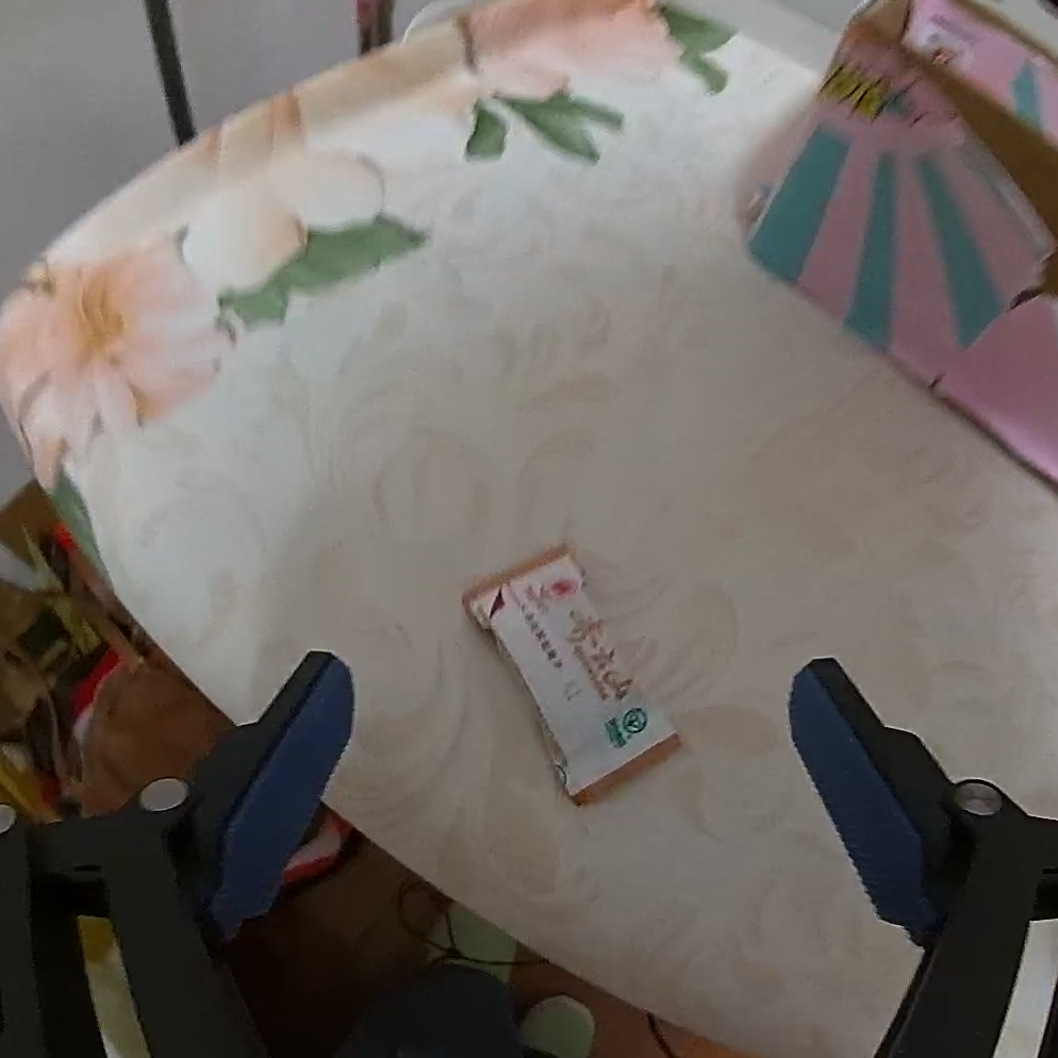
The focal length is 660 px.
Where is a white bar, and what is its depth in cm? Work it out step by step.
Position in the image: (575, 681)
Endpoints: (517, 567), (627, 777)
Span in the image = √((627 − 517)² + (777 − 567)²) = 237 px
True span ≈ 5.6 cm
Depth = focal length × true span ÷ span in the image = 660 × 5.6 ÷ 237 = 15.6 cm
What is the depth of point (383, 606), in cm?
15.0
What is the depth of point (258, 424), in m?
0.17
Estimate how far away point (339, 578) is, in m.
0.15
